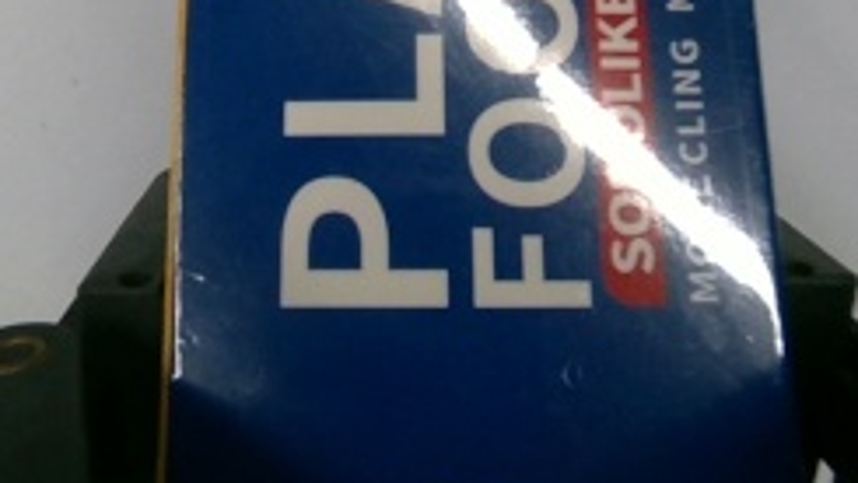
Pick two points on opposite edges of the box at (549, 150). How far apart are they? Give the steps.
True size ≈ 5.6 cm
Endpoints: (173, 150), (768, 150)
Apparent size = 768 - 173 = 595 px
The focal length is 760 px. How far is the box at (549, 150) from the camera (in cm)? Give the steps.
Depth = focal length · true size / apparent size = 760 · 5.6 / 595 = 7.2 cm
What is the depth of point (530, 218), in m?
0.07
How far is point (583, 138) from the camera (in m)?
0.07
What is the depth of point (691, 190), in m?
0.07
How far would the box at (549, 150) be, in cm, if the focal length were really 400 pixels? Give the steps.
Depth = focal length · true size / apparent size = 400 · 5.6 / 595 = 3.8 cm
